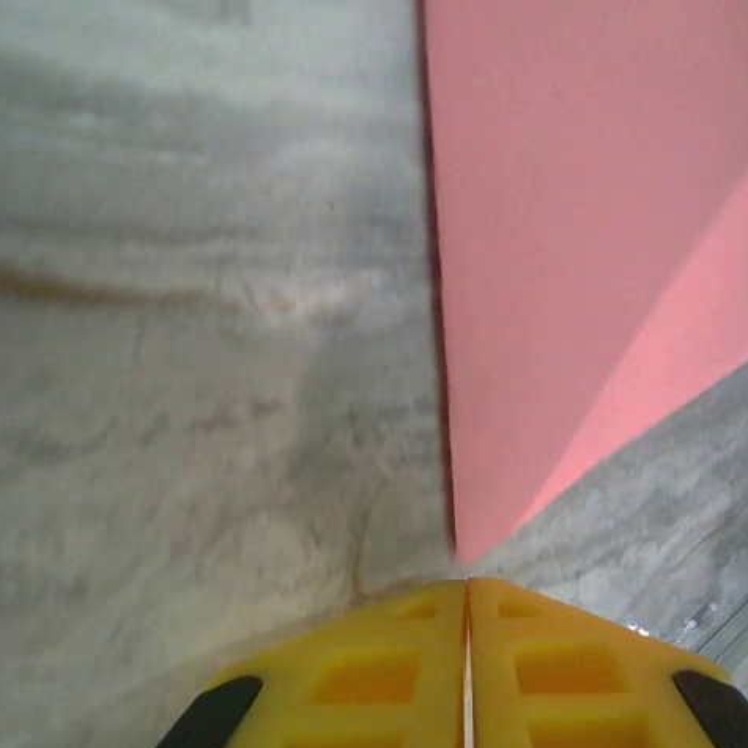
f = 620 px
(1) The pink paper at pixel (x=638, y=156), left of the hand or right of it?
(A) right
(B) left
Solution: (A) right
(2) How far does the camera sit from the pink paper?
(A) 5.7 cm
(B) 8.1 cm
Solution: (B) 8.1 cm
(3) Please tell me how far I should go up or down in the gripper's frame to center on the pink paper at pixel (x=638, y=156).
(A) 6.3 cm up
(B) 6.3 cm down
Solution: (A) 6.3 cm up
